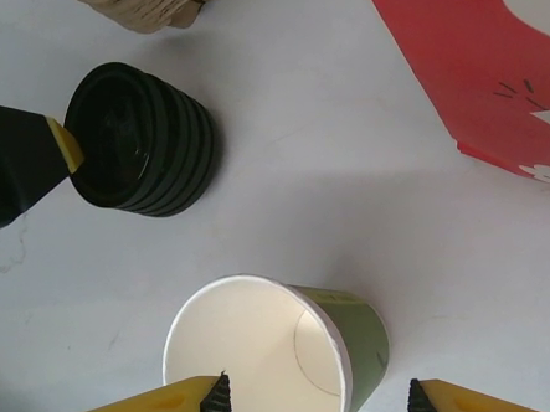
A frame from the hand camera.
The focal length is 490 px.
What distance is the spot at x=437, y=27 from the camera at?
around 4.3 inches
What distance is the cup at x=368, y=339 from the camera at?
around 9.2 inches
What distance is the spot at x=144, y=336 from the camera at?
around 14.6 inches
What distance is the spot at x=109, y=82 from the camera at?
around 12.4 inches
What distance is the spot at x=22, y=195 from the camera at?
around 10.6 inches
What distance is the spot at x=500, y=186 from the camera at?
around 10.1 inches
